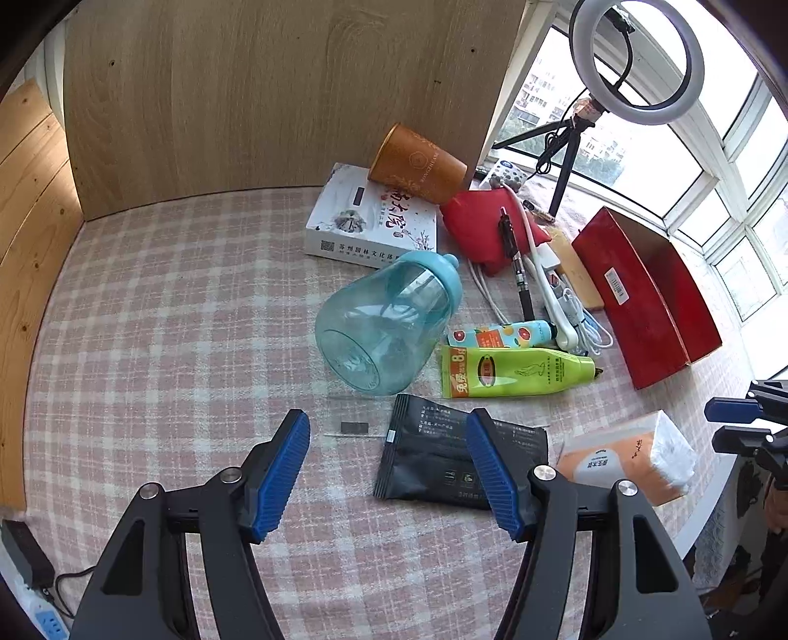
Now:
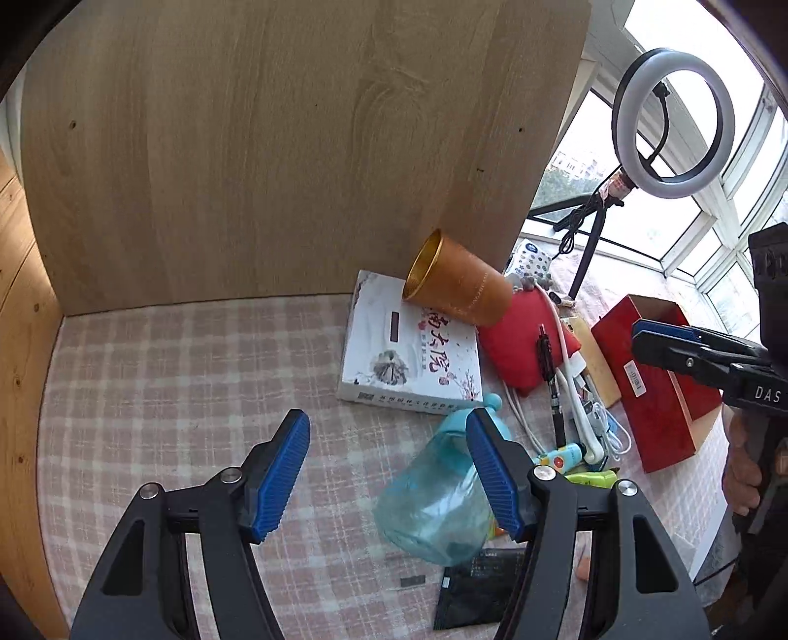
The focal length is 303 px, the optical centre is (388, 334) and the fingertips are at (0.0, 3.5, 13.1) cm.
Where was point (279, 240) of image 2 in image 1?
[269, 139]
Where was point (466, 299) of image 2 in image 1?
[418, 172]
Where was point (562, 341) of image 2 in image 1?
[528, 231]
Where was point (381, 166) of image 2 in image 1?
[350, 82]
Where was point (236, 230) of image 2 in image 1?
[235, 136]
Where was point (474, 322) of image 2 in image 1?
[433, 198]
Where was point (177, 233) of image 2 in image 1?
[188, 138]
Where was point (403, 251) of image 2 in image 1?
[371, 148]
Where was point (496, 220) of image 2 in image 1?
[457, 125]
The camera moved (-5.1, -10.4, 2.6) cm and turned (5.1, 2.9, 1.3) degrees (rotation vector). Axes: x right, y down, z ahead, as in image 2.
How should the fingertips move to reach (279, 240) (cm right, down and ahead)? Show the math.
In image 1: (269, 139)
Lens distortion: too large to triangulate
Depth by eye ≈ 24.6 cm
Right of the camera ≈ -9.7 cm
Down from the camera ≈ -8.3 cm
Offset = (right, down, depth) - fingertips = (-9.7, -8.3, 24.6) - (0.0, 3.5, 13.1) = (-9.7, -11.8, 11.5) cm
Is that point where the fingertips would close? no
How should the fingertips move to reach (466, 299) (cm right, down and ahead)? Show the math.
In image 1: (418, 172)
Lens distortion: too large to triangulate
Depth by eye ≈ 24.3 cm
Right of the camera ≈ 6.4 cm
Down from the camera ≈ -2.9 cm
Offset = (right, down, depth) - fingertips = (6.4, -2.9, 24.3) - (0.0, 3.5, 13.1) = (6.4, -6.4, 11.2) cm
Is that point where the fingertips would close? no
